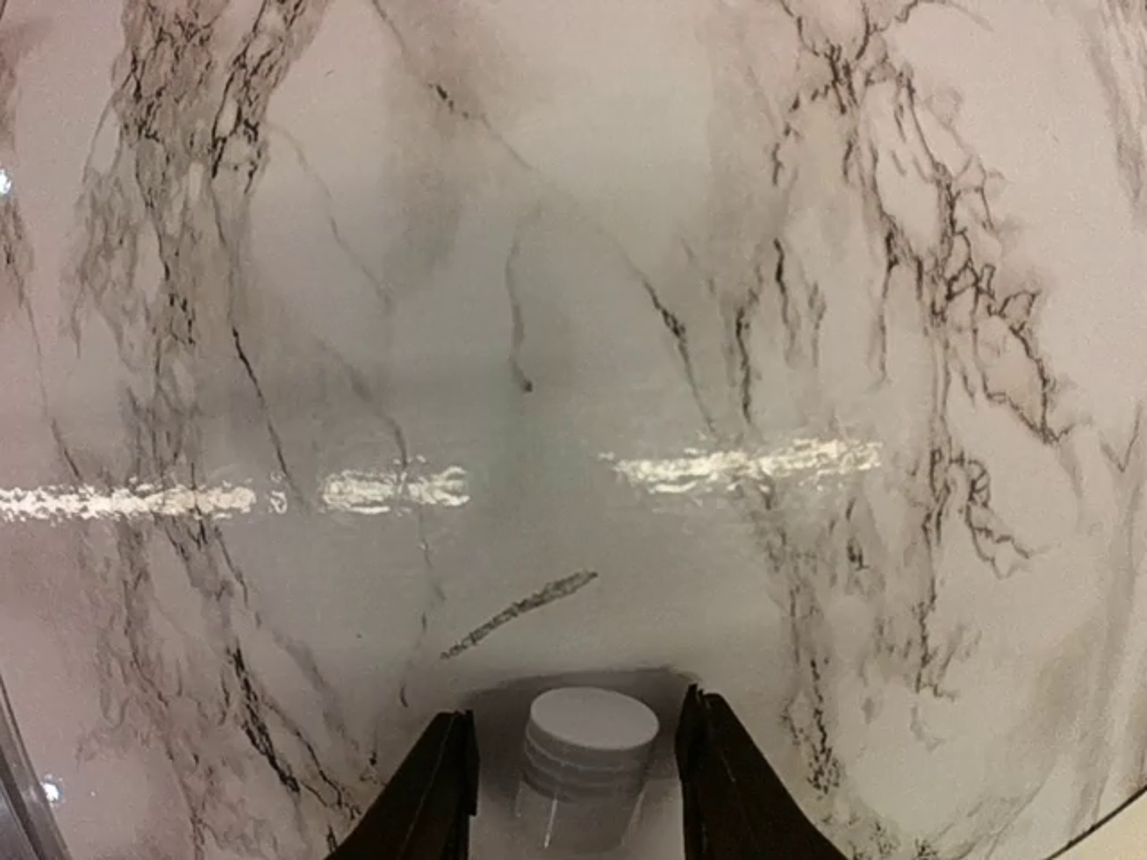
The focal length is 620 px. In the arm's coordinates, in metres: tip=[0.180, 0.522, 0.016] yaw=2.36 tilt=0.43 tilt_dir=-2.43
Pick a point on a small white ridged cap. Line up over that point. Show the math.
Small white ridged cap: pixel (592, 744)
Going straight down, the gripper lands at: (566, 739)
Error right in the image ≈ 0.004 m
Error up in the image ≈ 0.005 m
Image right, in the arm's axes = (cos(yaw), sin(yaw)) = (cos(2.36), sin(2.36)) = (-0.710, 0.704)
Image up, in the arm's axes = (-sin(yaw), cos(yaw)) = (-0.704, -0.710)
Move = error right × image right + error up × image up = 0.004 × (-0.710, 0.704) + 0.005 × (-0.704, -0.710) = (-0.006, -0.001) m
Target = tip + move = (0.180, 0.522) + (-0.006, -0.001) = (0.174, 0.521) m
Distance to move = √((-0.006)² + (-0.001)²) = 0.006 m
Lined up before the move (within 0.02 m)? 0.006 < 0.02, so yes
